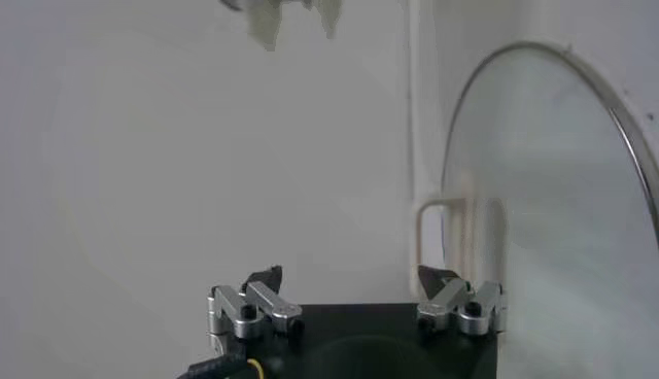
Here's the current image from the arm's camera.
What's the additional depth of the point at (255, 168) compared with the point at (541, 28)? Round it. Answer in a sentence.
Compared with the point at (541, 28), the point at (255, 168) is farther from the lens by 0.42 m.
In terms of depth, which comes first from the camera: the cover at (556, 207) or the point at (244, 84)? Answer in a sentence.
Between the cover at (556, 207) and the point at (244, 84), the one more in the foreground is the cover at (556, 207).
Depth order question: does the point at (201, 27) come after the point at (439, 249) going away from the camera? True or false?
true
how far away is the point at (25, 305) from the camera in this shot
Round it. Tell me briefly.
The point at (25, 305) sits 0.68 m from the camera.
